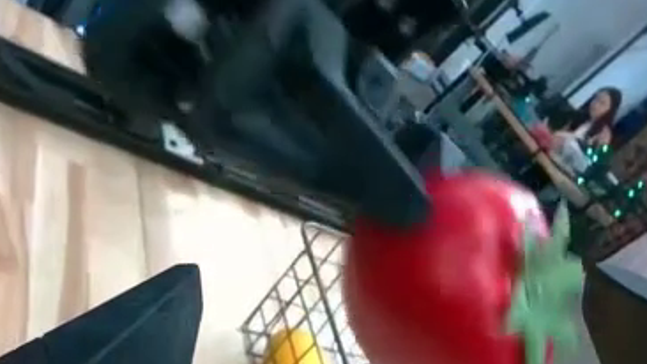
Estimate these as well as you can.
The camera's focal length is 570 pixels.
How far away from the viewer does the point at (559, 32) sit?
4865 millimetres.
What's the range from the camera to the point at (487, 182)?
161 millimetres.
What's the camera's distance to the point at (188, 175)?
654 millimetres.
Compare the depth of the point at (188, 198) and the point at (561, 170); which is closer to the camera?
The point at (188, 198).
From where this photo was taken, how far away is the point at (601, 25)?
4903 millimetres.
